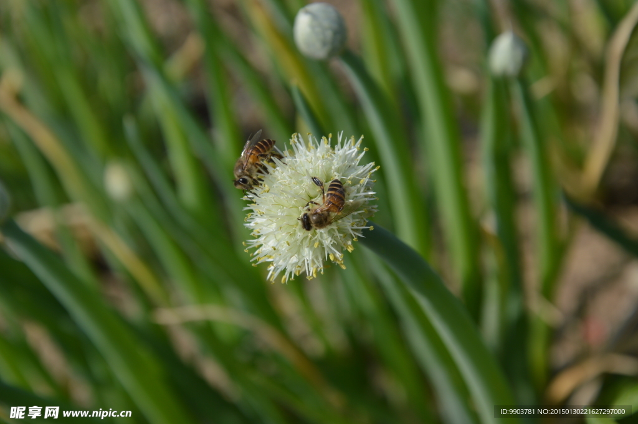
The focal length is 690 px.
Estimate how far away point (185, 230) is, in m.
0.230
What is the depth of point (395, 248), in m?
0.153
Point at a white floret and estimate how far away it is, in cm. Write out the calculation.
Location: (295, 198)
Endpoints: (268, 279), (352, 137)
Apparent span = √((352 - 268)² + (279 - 137)²) = 165 px
True span ≈ 4.0 cm
Depth = focal length × true span / apparent span = 690 × 4.0 / 165 = 16.7 cm
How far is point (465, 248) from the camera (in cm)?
24.3
